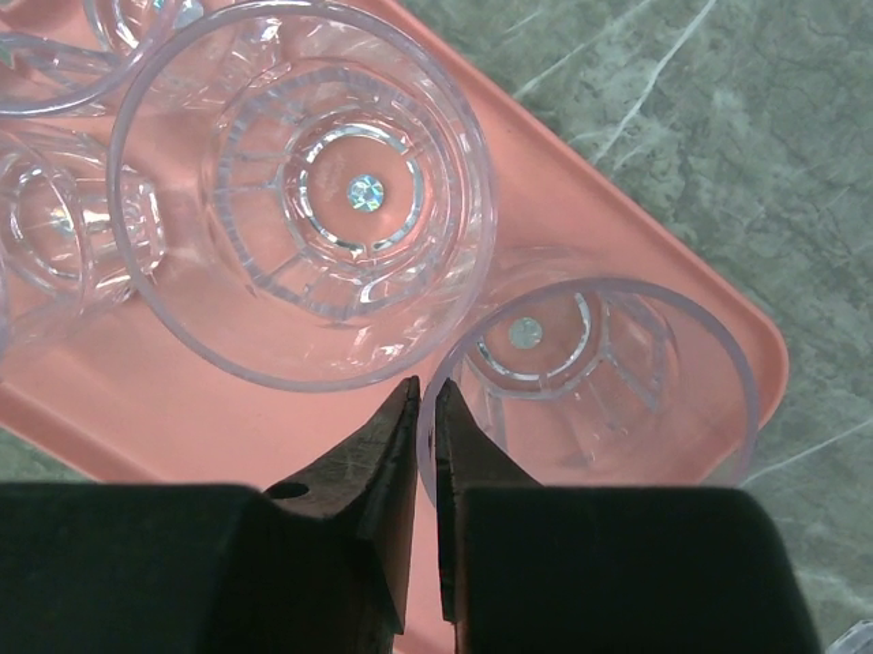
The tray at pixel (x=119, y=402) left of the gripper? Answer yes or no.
yes
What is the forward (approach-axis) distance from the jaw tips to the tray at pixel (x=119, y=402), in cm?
roughly 3.6 cm
